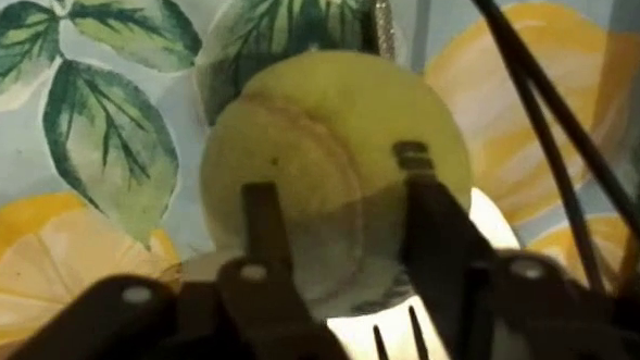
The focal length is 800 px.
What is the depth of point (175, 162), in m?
0.23
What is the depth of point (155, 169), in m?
0.23
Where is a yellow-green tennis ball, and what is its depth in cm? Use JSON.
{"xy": [322, 132], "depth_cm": 16.8}
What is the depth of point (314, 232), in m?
0.17
